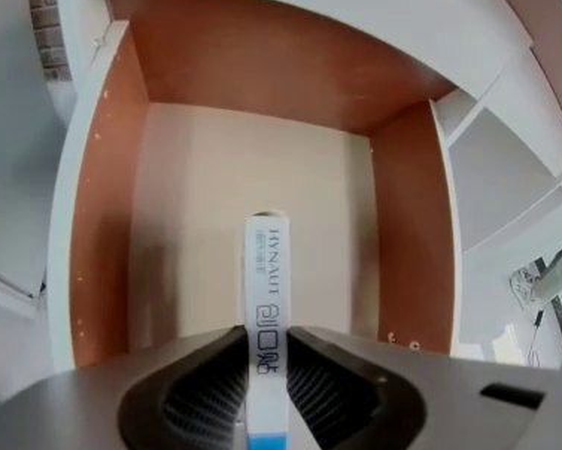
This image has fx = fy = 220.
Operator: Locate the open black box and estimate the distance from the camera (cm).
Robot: I can't spot any open black box.
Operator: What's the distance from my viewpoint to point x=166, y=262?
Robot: 18.0 centimetres
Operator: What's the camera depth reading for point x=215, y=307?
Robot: 18.8 centimetres
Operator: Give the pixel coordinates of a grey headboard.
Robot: No grey headboard in view, so I can't say.
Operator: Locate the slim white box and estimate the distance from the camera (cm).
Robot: x=269, y=282, 10.3 centimetres
